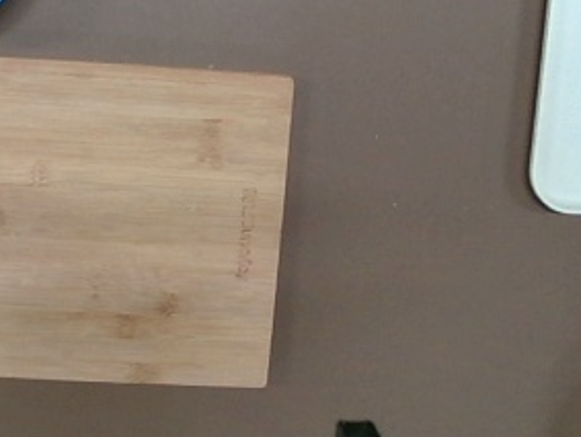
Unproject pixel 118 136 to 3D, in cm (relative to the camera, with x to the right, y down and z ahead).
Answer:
(-12.4, -5.9, 56.1)

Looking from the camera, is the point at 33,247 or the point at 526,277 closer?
the point at 33,247

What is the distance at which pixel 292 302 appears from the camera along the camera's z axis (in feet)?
2.07

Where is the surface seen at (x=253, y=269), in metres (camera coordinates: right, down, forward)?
(-0.029, 0.038, 0.606)

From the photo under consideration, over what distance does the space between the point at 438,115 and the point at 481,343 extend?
18.6 centimetres

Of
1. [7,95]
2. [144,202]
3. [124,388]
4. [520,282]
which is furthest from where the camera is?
[520,282]

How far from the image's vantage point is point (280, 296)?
629 millimetres

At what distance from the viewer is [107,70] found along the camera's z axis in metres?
0.55

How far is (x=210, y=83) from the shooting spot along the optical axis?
1.859 ft

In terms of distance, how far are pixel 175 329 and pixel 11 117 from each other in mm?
200

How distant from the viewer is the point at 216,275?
0.60 metres

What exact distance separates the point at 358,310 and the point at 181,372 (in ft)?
0.48

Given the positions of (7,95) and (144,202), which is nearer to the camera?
(7,95)

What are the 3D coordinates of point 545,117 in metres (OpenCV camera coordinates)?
(0.190, -0.078, 0.639)

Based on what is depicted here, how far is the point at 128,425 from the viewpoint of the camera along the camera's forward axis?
62.6 centimetres

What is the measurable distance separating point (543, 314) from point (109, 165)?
363 mm

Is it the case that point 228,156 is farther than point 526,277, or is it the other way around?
point 526,277

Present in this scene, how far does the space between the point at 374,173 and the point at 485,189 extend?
3.49 inches

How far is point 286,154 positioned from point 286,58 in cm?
7.1

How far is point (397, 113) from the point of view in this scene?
617 millimetres

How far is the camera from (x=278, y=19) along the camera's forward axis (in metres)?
0.58

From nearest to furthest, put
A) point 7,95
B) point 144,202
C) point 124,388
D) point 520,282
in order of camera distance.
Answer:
point 7,95
point 144,202
point 124,388
point 520,282

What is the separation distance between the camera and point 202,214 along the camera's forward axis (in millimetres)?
587
